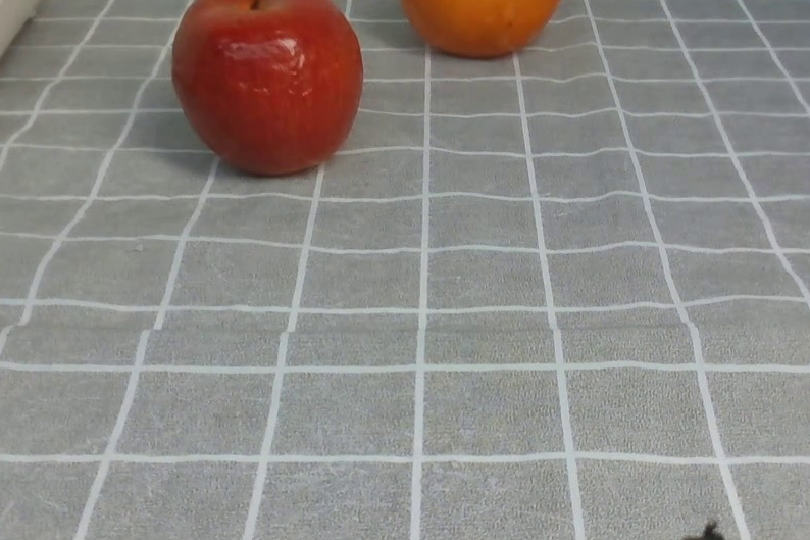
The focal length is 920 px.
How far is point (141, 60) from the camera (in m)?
0.531
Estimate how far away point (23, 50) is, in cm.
54.1
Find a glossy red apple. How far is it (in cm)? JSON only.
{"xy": [266, 48], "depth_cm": 38.7}
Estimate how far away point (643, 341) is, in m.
0.345
